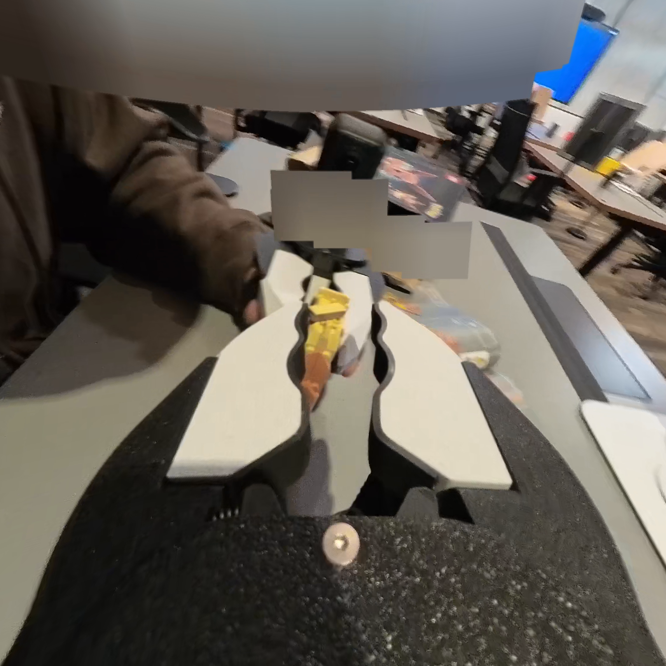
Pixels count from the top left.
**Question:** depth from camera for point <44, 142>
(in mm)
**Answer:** ~265 mm

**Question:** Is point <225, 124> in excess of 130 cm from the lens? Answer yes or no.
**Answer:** yes

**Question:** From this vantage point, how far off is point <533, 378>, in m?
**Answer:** ~0.390 m

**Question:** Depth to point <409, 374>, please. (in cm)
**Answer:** ~8.9 cm

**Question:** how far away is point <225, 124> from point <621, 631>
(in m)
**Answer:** ~3.508 m

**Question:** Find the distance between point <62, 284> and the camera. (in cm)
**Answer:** ~31.6 cm

